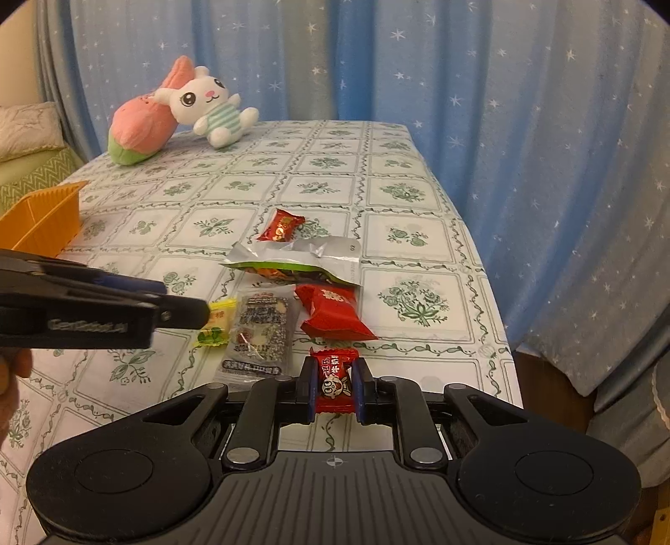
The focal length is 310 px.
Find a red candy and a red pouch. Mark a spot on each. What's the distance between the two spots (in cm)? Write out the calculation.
Red candy: at (333, 396), depth ≈ 12.9 cm
Red pouch: at (282, 226), depth ≈ 28.6 cm
Difference across the image ≈ 11.5 cm
Depth difference = 28.6 − 12.9 = 15.7 cm
Distance = √(difference across the image² + depth difference²) = √(11.5² + 15.7²) = 19.5 cm
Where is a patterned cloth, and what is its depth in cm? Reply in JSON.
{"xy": [163, 218], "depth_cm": 33.3}
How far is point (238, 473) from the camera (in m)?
0.051
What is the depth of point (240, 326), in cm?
19.4
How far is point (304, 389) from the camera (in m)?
0.095
